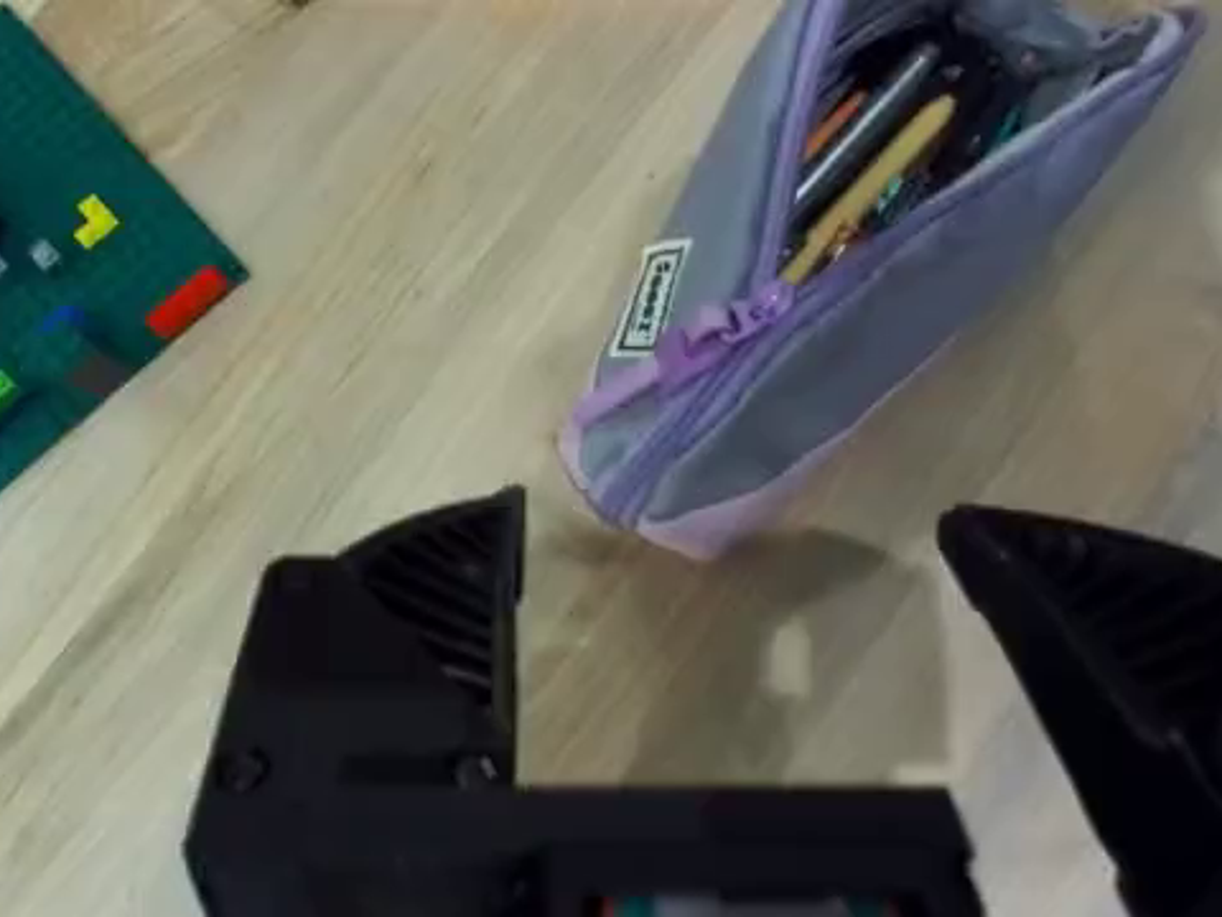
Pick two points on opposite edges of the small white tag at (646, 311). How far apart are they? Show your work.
Physical size ≈ 3.8 cm
Endpoints: (632, 354), (670, 241)
Apparent size = √((670 − 632)² + (354 − 241)²) = 119 px
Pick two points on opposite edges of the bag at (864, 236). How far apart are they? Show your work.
Physical size ≈ 9.6 cm
Endpoints: (719, 124), (968, 317)
Apparent size = √((968 − 719)² + (317 − 124)²) = 315 px
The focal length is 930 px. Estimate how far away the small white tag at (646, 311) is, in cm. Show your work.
Depth = focal length × physical size ÷ apparent size = 930 × 3.8 ÷ 119 = 29.7 cm
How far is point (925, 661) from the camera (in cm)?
32.1
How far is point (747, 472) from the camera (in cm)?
28.8
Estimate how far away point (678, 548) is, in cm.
32.2
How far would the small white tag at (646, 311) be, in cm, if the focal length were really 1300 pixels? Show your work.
Depth = focal length × physical size ÷ apparent size = 1300 × 3.8 ÷ 119 = 41.5 cm
